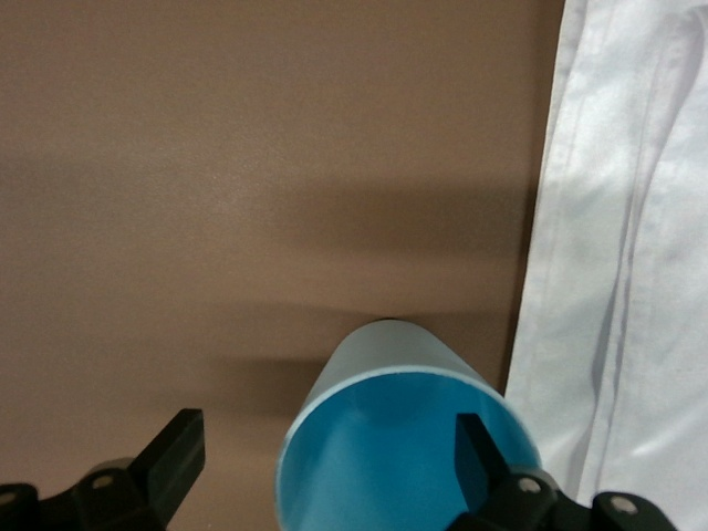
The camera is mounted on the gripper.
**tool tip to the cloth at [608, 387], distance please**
Around 13.2 cm.

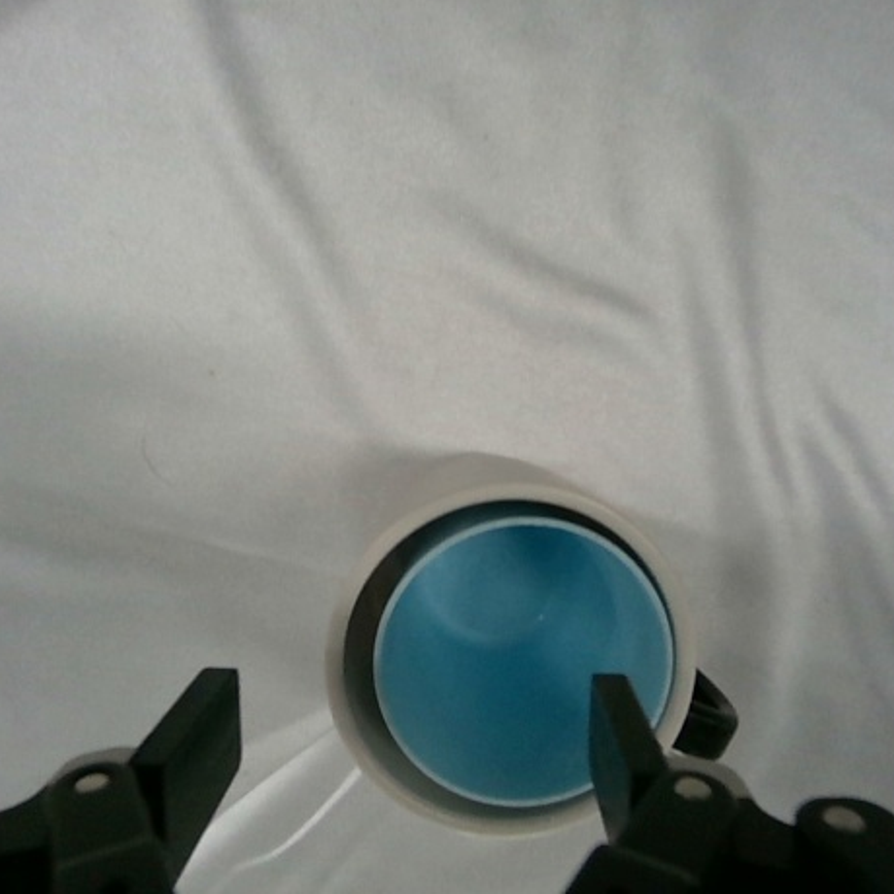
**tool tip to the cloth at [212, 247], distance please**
Around 17.5 cm.

